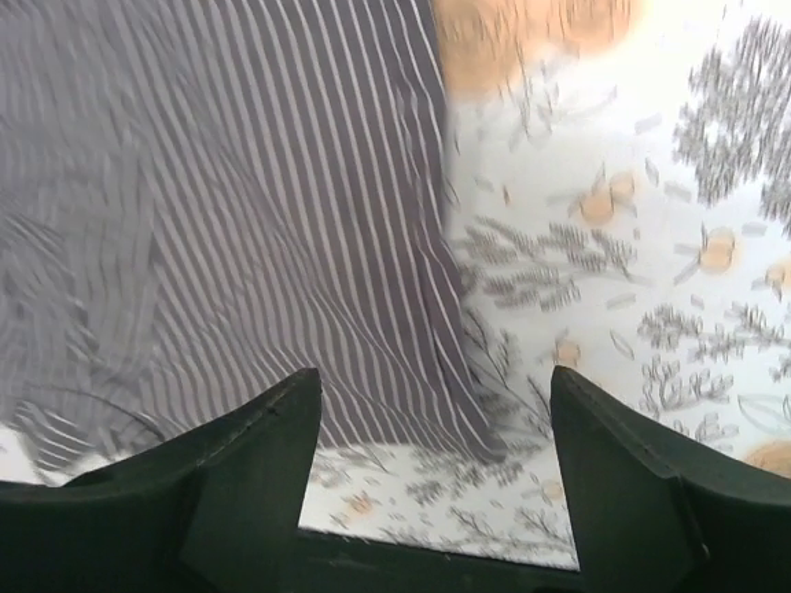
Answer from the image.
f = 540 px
lateral correction for the striped fabric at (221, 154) ... 89 mm to the left
